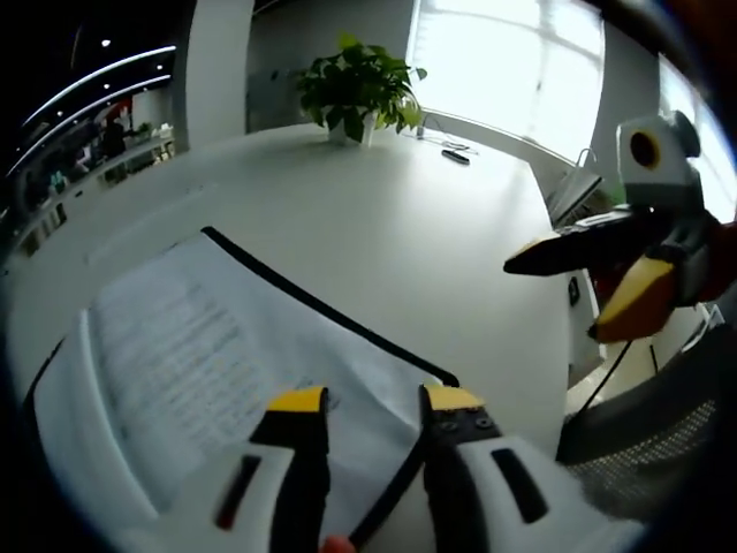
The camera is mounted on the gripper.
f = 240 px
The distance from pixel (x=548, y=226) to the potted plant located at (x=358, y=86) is 56.4 centimeters.
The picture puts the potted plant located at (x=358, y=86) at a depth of 48.9 centimeters.
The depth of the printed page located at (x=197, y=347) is 12.8 centimeters.
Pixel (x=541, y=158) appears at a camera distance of 148.9 centimeters.
